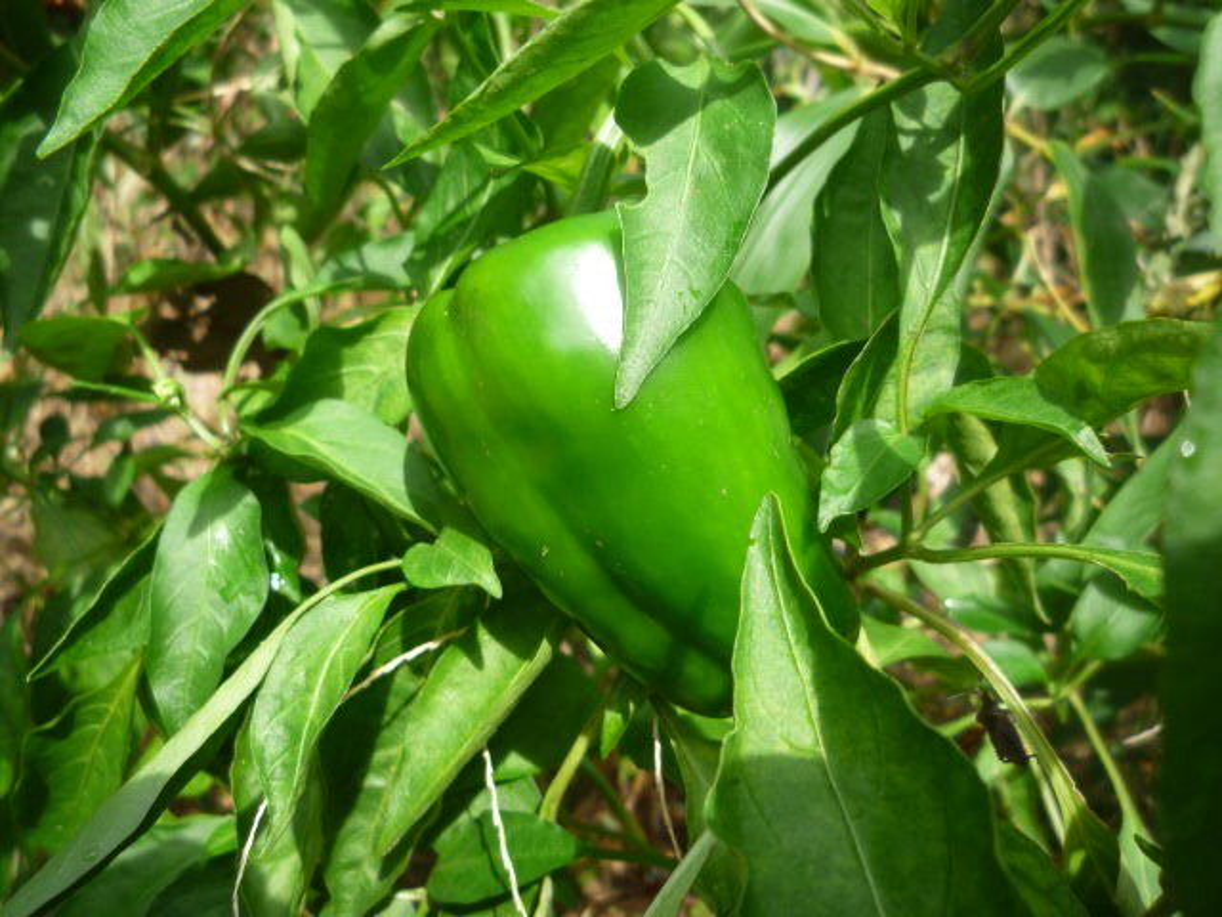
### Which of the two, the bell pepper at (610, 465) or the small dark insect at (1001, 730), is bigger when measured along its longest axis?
bell pepper

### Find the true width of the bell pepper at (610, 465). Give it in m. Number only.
0.063

